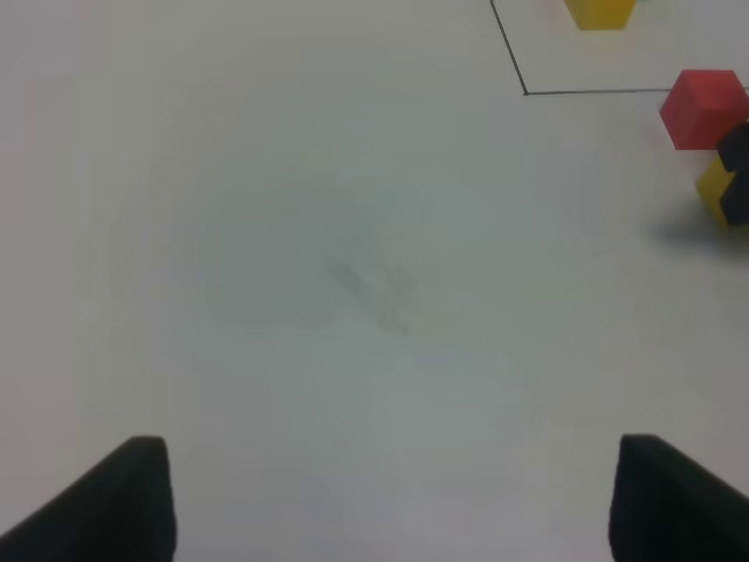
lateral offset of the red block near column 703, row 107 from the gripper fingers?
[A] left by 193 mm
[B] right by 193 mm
[B] right by 193 mm
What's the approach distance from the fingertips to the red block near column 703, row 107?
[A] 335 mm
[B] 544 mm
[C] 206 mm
[A] 335 mm
